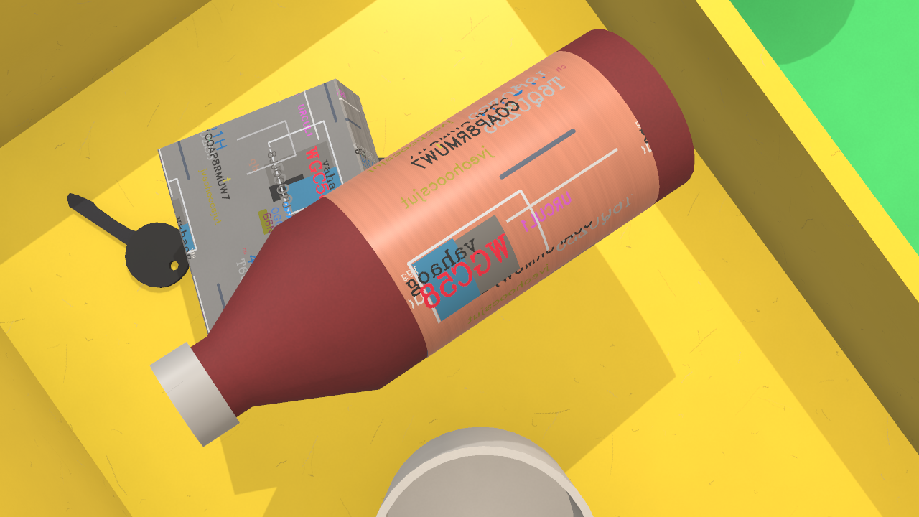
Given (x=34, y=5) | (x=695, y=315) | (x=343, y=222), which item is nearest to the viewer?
(x=343, y=222)

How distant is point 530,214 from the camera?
36.4 centimetres

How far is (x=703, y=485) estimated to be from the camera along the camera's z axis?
49.7 cm

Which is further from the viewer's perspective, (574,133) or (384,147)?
(384,147)

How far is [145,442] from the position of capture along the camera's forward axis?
0.498 m

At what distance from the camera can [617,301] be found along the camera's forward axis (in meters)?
0.501

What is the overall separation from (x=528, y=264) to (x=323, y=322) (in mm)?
67

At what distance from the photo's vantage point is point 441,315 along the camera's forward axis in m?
0.362

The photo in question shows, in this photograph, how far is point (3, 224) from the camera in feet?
1.651

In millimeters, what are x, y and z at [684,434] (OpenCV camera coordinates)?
(94, 74, 498)

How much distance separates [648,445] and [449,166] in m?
0.190

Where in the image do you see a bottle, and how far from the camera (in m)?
(439,235), 0.356 m

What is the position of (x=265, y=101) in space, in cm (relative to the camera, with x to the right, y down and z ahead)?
(-8.3, -6.7, 50.6)

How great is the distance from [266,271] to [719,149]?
20.4 centimetres

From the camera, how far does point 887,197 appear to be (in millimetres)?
507

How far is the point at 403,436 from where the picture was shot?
0.498m

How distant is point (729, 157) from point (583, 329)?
9.4 cm

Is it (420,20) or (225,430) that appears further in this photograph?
(420,20)
